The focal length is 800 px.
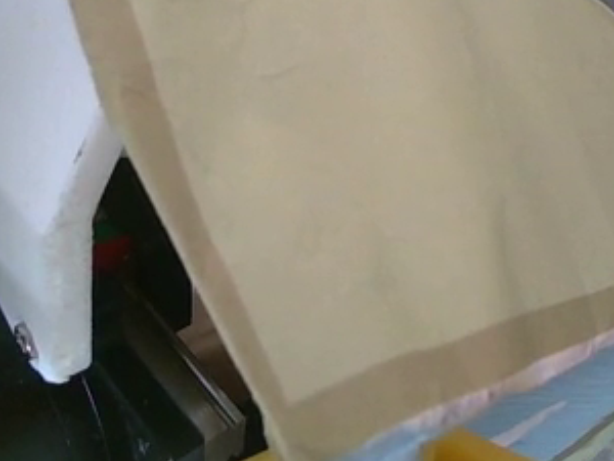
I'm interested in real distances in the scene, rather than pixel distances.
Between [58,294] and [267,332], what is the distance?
0.056 m

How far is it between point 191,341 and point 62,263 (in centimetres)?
2.8

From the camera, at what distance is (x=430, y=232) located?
0.074 m

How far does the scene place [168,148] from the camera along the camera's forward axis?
0.061 m

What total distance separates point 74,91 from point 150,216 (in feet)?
0.133

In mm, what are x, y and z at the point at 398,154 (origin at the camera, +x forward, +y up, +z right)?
(76, 7, 9)

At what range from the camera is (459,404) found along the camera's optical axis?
0.066m

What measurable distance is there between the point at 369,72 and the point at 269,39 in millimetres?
12

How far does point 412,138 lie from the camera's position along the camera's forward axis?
0.256 ft

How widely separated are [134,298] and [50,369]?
0.64 inches

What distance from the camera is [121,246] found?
0.423 feet

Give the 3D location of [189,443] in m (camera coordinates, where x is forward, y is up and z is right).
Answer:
(0.110, -0.028, -0.015)

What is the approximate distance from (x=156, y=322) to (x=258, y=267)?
0.219ft

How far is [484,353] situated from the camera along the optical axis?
7.0 cm

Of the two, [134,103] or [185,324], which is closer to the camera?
[134,103]

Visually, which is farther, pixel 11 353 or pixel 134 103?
pixel 11 353

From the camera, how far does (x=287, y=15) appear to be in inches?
2.93

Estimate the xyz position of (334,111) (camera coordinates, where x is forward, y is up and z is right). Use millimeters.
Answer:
(73, 11, 3)

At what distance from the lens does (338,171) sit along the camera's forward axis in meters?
0.070

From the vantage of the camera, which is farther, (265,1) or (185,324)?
(185,324)

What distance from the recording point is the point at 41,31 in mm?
92
